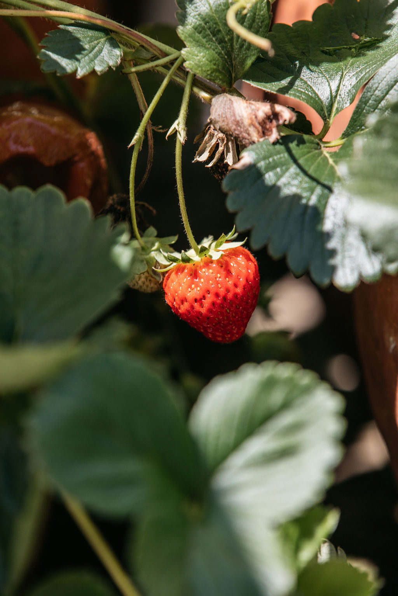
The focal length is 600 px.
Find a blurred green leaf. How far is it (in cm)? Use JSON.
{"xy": [114, 434], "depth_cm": 13.7}
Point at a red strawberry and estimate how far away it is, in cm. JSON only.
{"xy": [215, 293], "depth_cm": 20.6}
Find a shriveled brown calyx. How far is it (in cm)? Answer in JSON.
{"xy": [238, 129], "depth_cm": 19.6}
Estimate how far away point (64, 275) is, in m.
0.16
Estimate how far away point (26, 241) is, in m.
0.16
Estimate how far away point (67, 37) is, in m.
0.21
